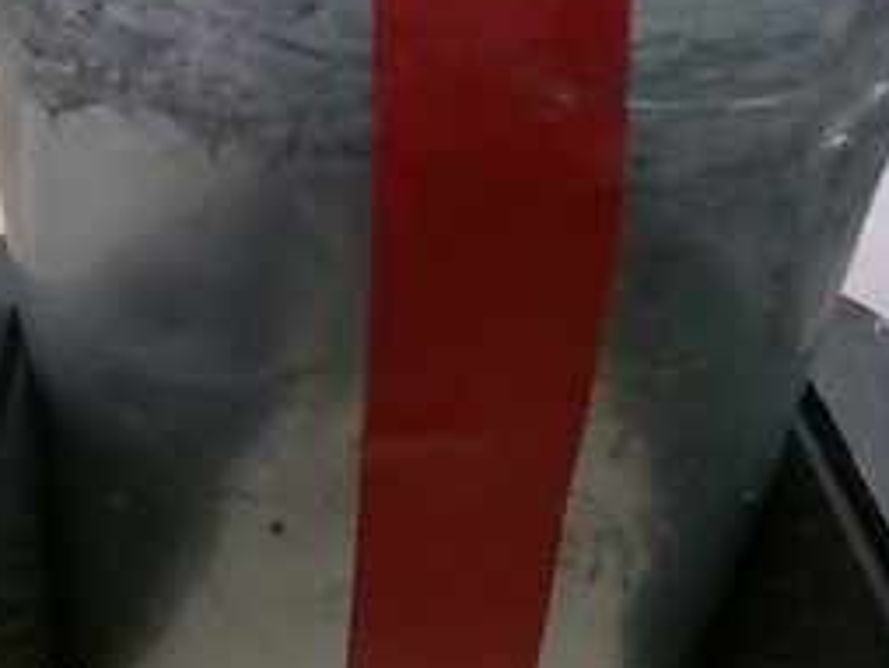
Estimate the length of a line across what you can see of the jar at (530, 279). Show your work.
Physical size ≈ 3.8 cm
Opposite edges: (9, 227), (828, 309)
Size in the image = √((828 − 9)² + (309 − 227)²) = 823 px
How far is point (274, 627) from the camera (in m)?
0.068
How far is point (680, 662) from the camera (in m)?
0.074
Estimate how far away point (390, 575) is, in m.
0.064
